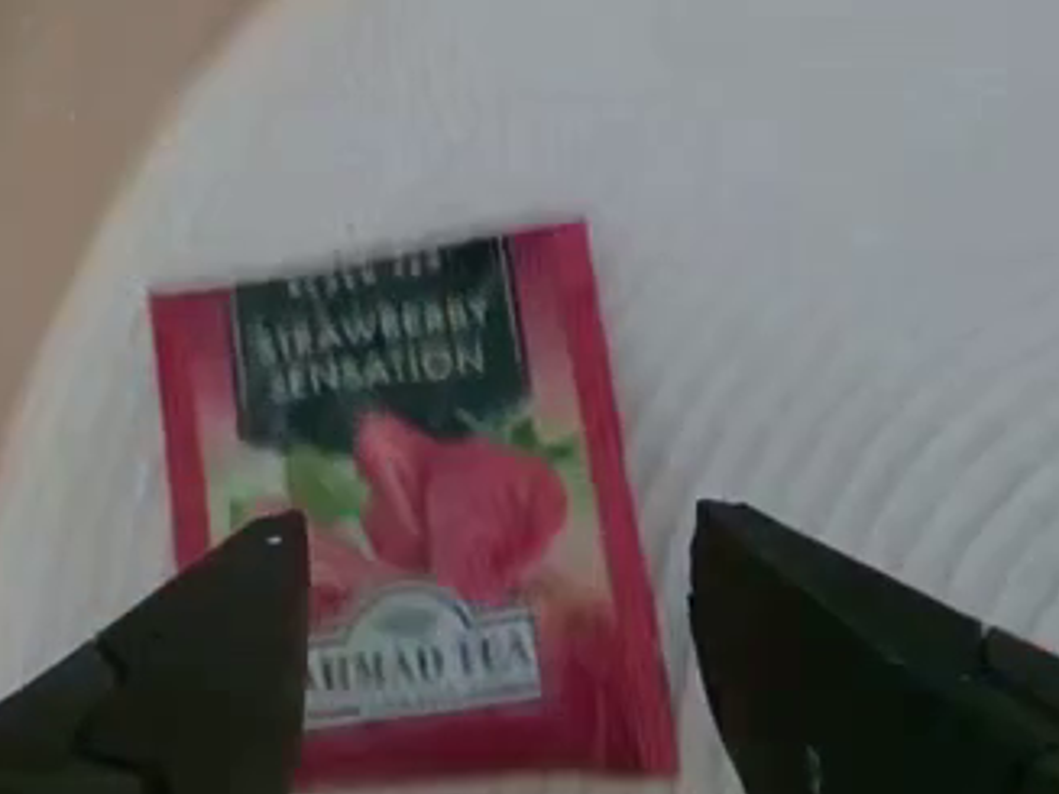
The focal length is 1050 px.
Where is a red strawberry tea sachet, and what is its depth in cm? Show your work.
Pixel: (390, 400)
Edges: (360, 263), (450, 776)
Span in pixels = sqrt((450 - 360)**2 + (776 - 263)**2) = 521 px
True span ~ 6.8 cm
Depth = focal length * true span / span in pixels = 1050 * 6.8 / 521 = 13.7 cm
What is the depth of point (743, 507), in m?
0.104
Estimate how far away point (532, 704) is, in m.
0.128
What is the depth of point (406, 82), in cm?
15.9
